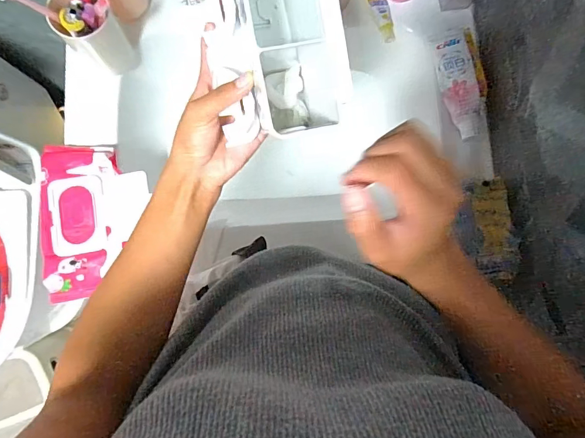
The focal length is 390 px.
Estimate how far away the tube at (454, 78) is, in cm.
57.7
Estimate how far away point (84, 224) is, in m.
0.48
